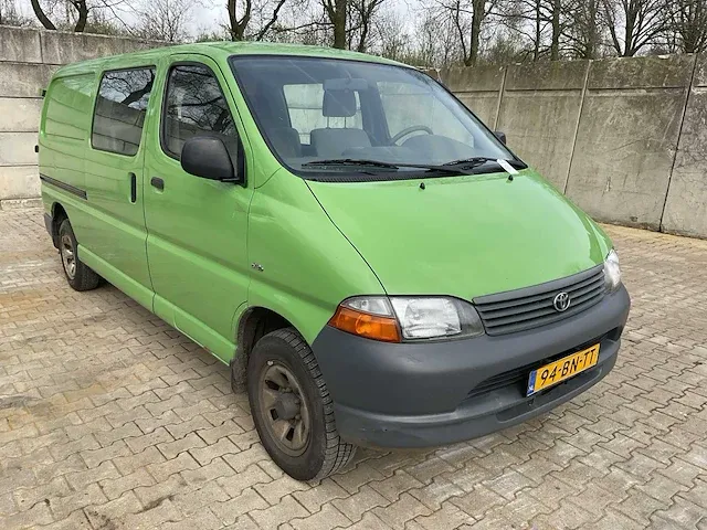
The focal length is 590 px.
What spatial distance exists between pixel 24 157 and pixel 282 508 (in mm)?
8568

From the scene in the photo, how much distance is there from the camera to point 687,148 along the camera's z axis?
770cm

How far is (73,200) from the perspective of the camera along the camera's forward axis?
4906 millimetres

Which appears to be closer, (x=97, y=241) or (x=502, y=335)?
(x=502, y=335)

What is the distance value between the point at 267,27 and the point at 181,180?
19487 mm

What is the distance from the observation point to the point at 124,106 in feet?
13.1

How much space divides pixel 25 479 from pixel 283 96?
7.35 feet

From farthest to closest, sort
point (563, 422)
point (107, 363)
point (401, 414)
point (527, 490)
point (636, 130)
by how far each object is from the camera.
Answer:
point (636, 130) > point (107, 363) > point (563, 422) > point (527, 490) > point (401, 414)

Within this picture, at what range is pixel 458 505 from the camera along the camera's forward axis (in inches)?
104

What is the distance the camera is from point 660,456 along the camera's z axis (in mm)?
3041

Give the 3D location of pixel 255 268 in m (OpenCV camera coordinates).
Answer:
(-0.46, 0.02, 2.73)

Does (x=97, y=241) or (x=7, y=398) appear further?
(x=97, y=241)

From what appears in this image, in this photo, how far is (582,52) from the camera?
21.3 metres

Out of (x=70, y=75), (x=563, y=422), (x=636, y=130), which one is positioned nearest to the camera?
(x=563, y=422)

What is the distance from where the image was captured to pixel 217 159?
2773 mm

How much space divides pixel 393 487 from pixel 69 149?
3.89 m

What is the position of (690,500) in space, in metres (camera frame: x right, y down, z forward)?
(1.55, 1.09, 2.70)

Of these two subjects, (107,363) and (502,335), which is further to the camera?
(107,363)

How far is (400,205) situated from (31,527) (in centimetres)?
207

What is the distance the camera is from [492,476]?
285 cm

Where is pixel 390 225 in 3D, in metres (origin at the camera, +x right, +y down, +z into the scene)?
(0.16, -0.17, 2.47)

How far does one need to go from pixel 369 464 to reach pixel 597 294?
1378 mm

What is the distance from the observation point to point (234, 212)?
9.30 feet
